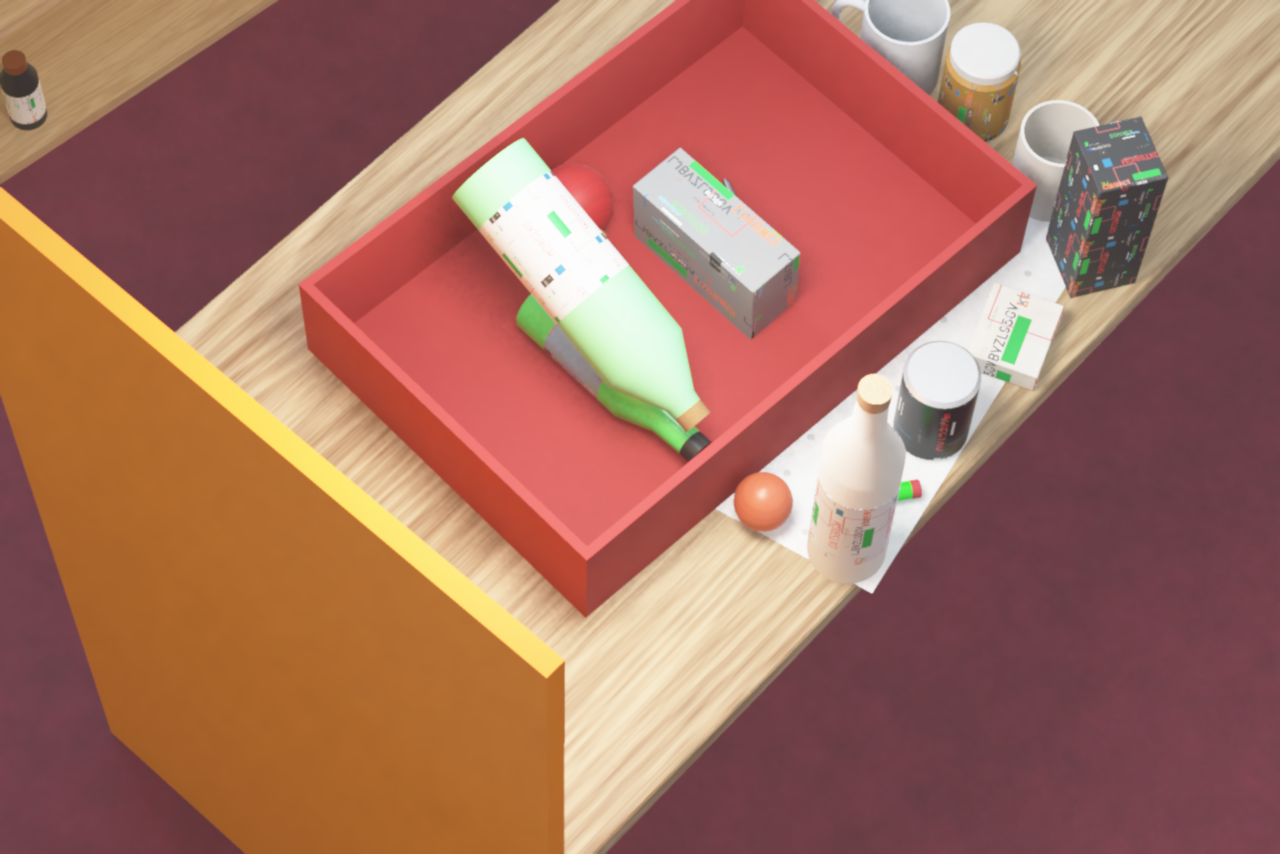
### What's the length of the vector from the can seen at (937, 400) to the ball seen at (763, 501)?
0.19m

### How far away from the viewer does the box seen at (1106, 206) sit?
2.83m

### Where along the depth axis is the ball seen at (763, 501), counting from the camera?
2.79m

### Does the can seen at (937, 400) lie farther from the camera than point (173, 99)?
no

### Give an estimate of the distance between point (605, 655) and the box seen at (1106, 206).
0.64m

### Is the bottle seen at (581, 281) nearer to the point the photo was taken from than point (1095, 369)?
yes

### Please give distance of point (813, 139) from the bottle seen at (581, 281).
0.41m

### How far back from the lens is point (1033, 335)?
2.91m

